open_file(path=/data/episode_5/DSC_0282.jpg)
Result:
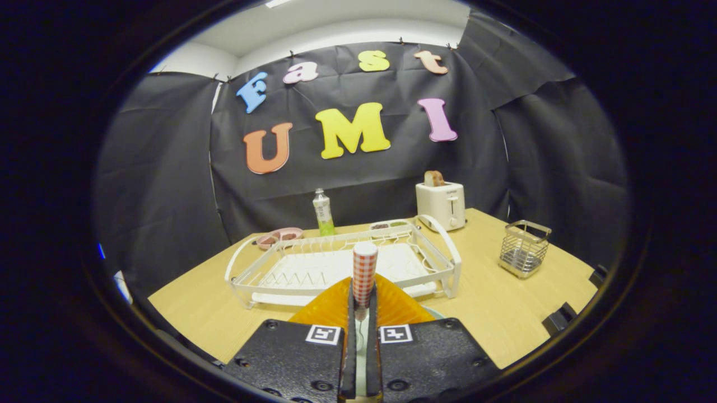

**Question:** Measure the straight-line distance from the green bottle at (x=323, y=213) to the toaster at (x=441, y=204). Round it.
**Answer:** roughly 40cm

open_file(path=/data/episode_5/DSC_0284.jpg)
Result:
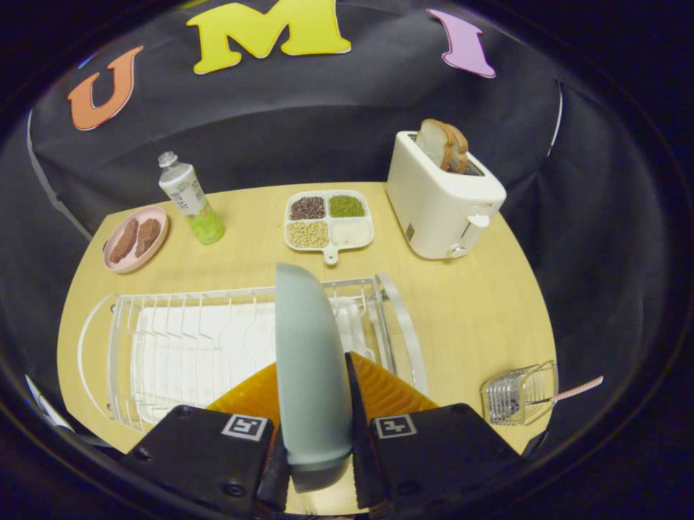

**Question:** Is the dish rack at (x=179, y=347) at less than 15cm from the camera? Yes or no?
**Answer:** no

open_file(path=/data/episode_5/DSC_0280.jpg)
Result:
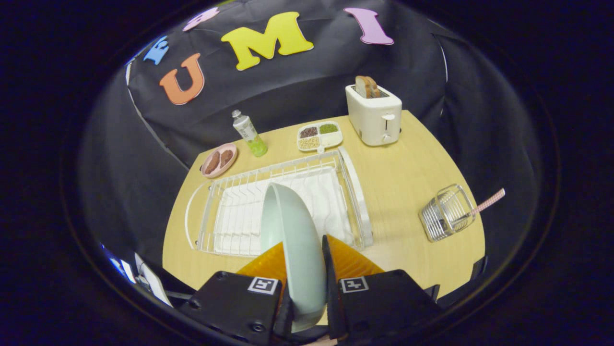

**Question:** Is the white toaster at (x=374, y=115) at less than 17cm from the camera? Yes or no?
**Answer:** no

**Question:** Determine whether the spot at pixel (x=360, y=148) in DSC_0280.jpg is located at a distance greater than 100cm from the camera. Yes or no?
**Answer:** no

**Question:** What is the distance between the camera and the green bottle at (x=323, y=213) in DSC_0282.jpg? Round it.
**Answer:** roughly 63cm

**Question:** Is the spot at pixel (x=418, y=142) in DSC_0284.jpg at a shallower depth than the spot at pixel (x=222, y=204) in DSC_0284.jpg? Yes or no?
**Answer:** yes

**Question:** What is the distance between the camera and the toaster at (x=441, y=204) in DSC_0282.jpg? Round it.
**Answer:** roughly 54cm

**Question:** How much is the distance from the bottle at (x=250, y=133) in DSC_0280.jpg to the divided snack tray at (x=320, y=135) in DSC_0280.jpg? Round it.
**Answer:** roughly 26cm

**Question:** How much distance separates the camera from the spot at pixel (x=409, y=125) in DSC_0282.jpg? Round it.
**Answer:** roughly 84cm

